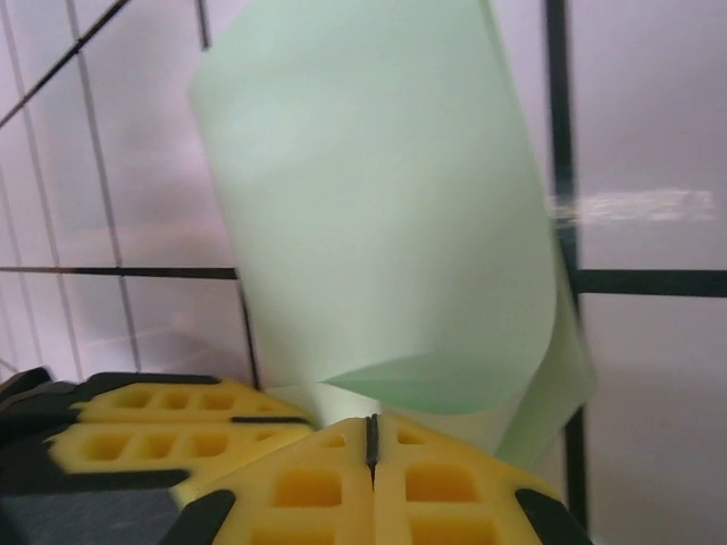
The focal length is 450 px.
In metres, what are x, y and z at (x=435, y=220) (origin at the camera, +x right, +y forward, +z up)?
(0.015, 0.092, 0.012)

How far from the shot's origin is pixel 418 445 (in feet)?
0.252

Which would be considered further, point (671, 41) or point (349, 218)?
point (349, 218)

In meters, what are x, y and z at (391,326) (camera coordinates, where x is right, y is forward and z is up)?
(0.007, 0.105, -0.011)

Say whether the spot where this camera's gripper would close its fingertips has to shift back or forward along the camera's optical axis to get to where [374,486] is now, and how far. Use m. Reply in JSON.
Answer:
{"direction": "back", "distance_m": 0.029}

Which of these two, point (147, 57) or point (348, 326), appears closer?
point (348, 326)

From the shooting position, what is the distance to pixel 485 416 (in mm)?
92

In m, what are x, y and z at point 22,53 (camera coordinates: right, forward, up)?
(-0.189, 0.247, 0.124)

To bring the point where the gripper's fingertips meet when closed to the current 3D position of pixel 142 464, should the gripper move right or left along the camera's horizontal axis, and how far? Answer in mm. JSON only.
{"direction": "left", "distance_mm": 52}

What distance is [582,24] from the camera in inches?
2.69

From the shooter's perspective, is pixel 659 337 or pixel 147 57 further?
pixel 147 57

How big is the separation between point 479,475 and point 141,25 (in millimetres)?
176

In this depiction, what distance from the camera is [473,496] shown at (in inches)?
2.63

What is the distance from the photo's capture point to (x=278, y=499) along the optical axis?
6.9 centimetres

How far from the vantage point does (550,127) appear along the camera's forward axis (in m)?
0.074

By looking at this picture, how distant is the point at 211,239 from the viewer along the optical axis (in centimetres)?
15.0

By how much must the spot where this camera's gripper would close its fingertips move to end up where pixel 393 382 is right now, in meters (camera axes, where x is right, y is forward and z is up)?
(0.005, 0.014, 0.009)

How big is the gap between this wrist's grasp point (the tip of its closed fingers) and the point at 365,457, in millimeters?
21

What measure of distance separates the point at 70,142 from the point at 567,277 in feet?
0.796

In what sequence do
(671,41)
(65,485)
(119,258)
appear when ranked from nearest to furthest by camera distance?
(671,41) < (65,485) < (119,258)

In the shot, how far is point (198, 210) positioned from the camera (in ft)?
0.501

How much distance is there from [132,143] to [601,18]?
169mm

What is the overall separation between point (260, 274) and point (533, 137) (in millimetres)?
87

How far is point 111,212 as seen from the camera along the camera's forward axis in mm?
203

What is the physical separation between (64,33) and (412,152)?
20.3cm

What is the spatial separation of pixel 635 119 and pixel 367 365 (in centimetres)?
7.6

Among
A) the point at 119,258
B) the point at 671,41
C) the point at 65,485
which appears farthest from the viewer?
the point at 119,258
